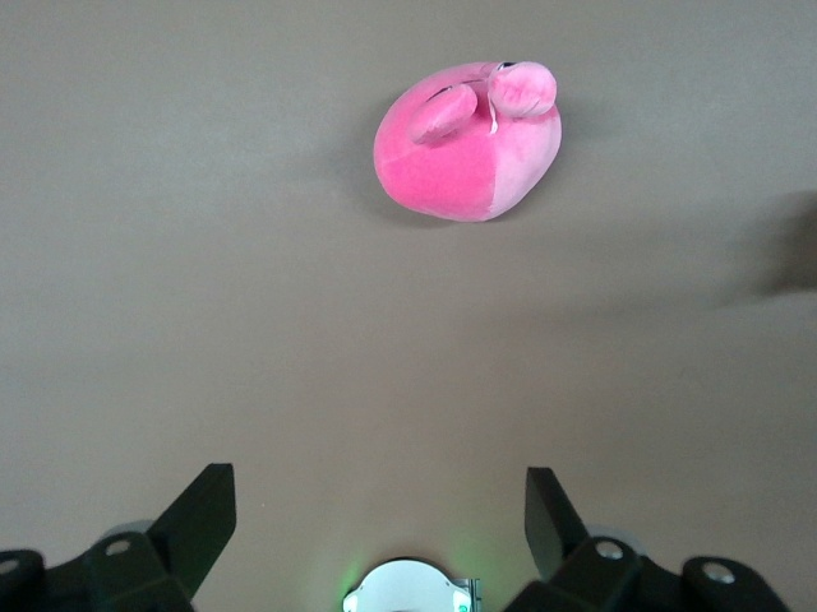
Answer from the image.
In image terms, is the pink toy located at column 469, row 139 left of the end effector?
A) No
B) Yes

A

Quick one: in the hand's frame, is the pink toy located at column 469, row 139 up or down from the tool line, and how far?
A) 7.2 in up
B) 7.2 in down

A

Along the gripper's forward direction, how far do the fingertips have left to the pink toy located at column 469, row 139?
A) 1.4 in
B) 5.4 in
C) 2.8 in
D) 10.3 in

D

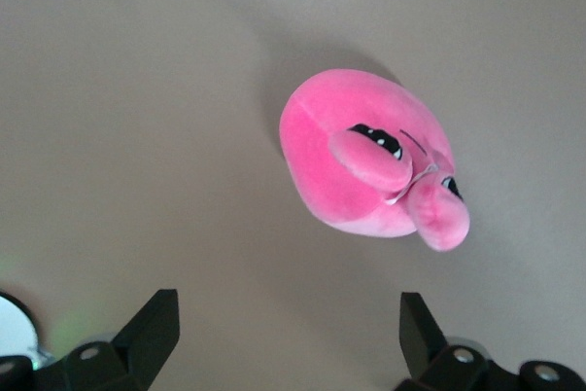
In image terms, is the pink toy located at column 367, row 153 left of the end effector?
A) Yes
B) No

B

Quick one: in the hand's frame, is the pink toy located at column 367, row 153 up or down from the tool line, and how far?
A) 2.7 in down
B) 2.7 in up

B

Along the gripper's forward direction, how far do the fingertips have left to the pink toy located at column 367, row 153?
A) 9.9 in
B) 7.0 in
C) 4.9 in
D) 3.5 in

D

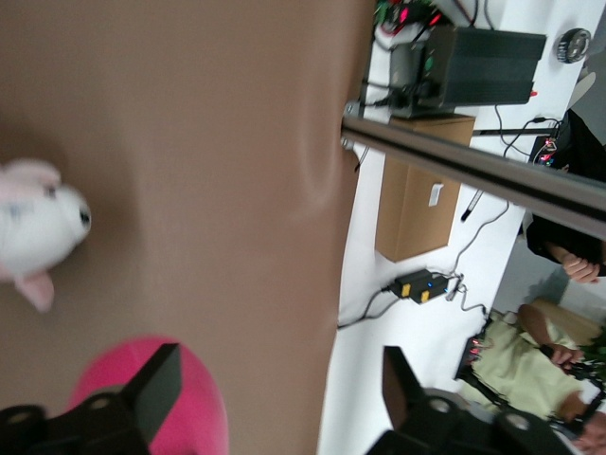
In image terms, is the pink toy located at column 44, row 215 left of the end effector?
A) Yes
B) No

A

Quick one: in the hand's frame, is the pink toy located at column 44, row 215 up or down from the tool line, and how far?
A) 2.4 in down
B) 2.4 in up

B

Along the gripper's forward direction, how far do the fingertips have left to the pink toy located at column 44, row 215?
A) 7.1 in
B) 10.7 in

A

